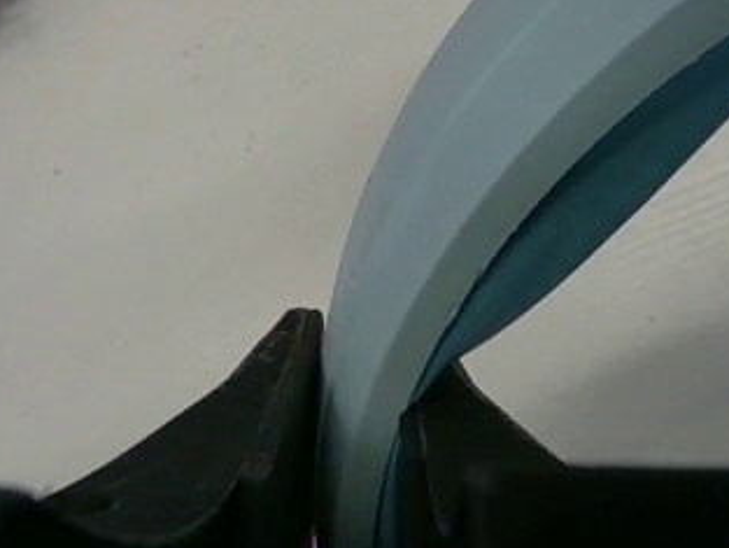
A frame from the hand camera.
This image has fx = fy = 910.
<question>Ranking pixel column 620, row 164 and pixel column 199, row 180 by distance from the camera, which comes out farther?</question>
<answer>I'd go with pixel column 199, row 180.</answer>
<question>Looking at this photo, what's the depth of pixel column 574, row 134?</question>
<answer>The camera is 8.7 cm from pixel column 574, row 134.</answer>
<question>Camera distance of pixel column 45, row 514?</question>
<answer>Maybe 4.1 cm.</answer>
